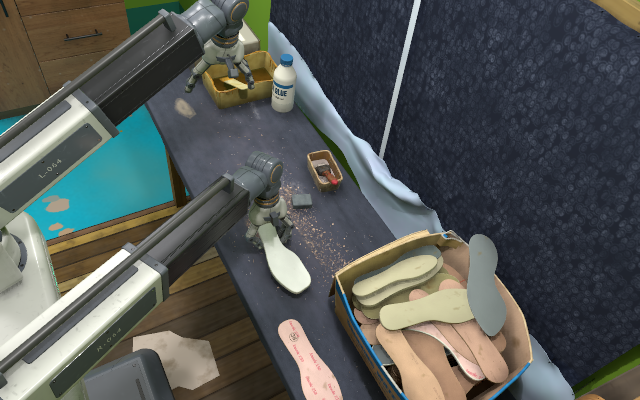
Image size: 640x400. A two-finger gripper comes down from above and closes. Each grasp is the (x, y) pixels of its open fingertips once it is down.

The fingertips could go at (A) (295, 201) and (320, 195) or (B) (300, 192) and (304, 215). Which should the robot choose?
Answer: B

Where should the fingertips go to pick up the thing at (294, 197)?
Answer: [[288, 206], [313, 199]]

